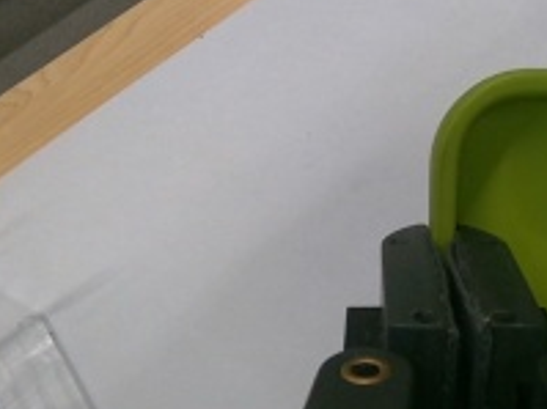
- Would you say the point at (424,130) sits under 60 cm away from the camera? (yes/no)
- Yes
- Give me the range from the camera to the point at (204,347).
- The camera is 27.1 cm from the point at (204,347).
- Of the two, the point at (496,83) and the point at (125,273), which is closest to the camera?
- That would be the point at (496,83).
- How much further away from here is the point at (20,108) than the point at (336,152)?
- 13.1 cm more distance.
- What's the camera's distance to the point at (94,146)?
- Approximately 36.3 cm.
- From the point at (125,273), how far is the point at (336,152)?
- Roughly 12.1 cm in a straight line.
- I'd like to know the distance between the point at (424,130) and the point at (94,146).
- I'd say 18.8 cm.
